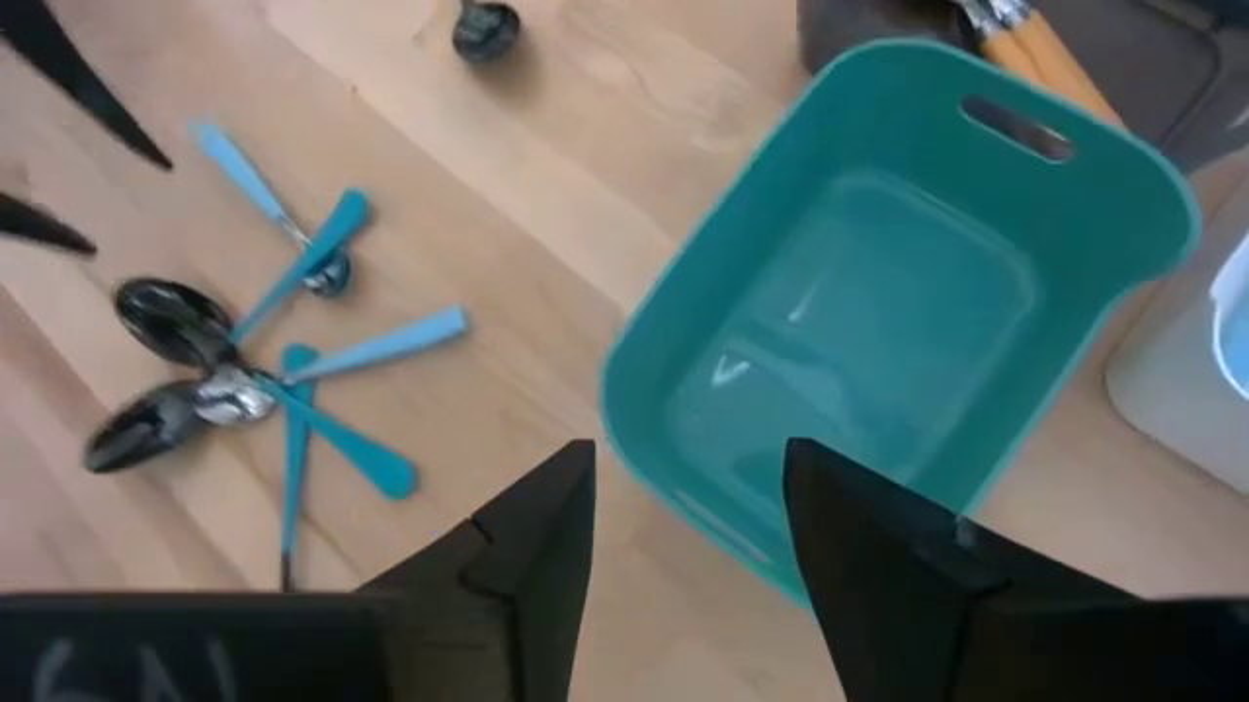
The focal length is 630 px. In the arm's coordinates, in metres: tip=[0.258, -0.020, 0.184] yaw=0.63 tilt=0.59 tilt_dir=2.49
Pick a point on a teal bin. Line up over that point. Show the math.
Teal bin: at (890, 285)
Spot straight below the gripper: (729, 478)
Error right in the picture: about 0.080 m
Error up in the picture: about 0.090 m
Picture right, in the arm's axes = (cos(yaw), sin(yaw)) = (cos(0.63), sin(0.63)) = (0.808, 0.589)
Picture up, in the arm's axes = (-sin(yaw), cos(yaw)) = (-0.589, 0.808)
Move = error right * picture right + error up * picture up = 0.080 * (0.808, 0.589) + 0.090 * (-0.589, 0.808) = (0.012, 0.120) m
Goal = tip + move = (0.258, -0.020) + (0.012, 0.120) = (0.270, 0.100) m
Length of the move = sqrt(0.012^2 + 0.120^2) = 0.121 m
Already lined up (within 0.02 m)? 0.121 >= 0.02, so no
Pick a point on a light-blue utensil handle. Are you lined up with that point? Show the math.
Light-blue utensil handle: at (440, 328)
Spot straight below the gripper: (729, 478)
Error right in the picture: about -0.147 m
Error up in the picture: about 0.077 m
Picture right, in the arm's axes = (cos(yaw), sin(yaw)) = (cos(0.63), sin(0.63)) = (0.808, 0.589)
Picture up, in the arm's axes = (-sin(yaw), cos(yaw)) = (-0.589, 0.808)
Move = error right * picture right + error up * picture up = -0.147 * (0.808, 0.589) + 0.077 * (-0.589, 0.808) = (-0.164, -0.024) m
Goal = tip + move = (0.258, -0.020) + (-0.164, -0.024) = (0.094, -0.044) m
Length of the move = sqrt((-0.164)^2 + (-0.024)^2) = 0.166 m
Lined up (within 0.02 m)? 0.166 >= 0.02, so no
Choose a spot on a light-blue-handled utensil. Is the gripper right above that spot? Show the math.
Light-blue-handled utensil: at (326, 279)
Spot straight below the gripper: (729, 478)
Error right in the picture: about -0.215 m
Error up in the picture: about 0.107 m
Picture right, in the arm's axes = (cos(yaw), sin(yaw)) = (cos(0.63), sin(0.63)) = (0.808, 0.589)
Picture up, in the arm's axes = (-sin(yaw), cos(yaw)) = (-0.589, 0.808)
Move = error right * picture right + error up * picture up = -0.215 * (0.808, 0.589) + 0.107 * (-0.589, 0.808) = (-0.237, -0.040) m
Goal = tip + move = (0.258, -0.020) + (-0.237, -0.040) = (0.021, -0.060) m
Length of the move = sqrt((-0.237)^2 + (-0.040)^2) = 0.240 m
Lined up (within 0.02 m)? 0.240 >= 0.02, so no
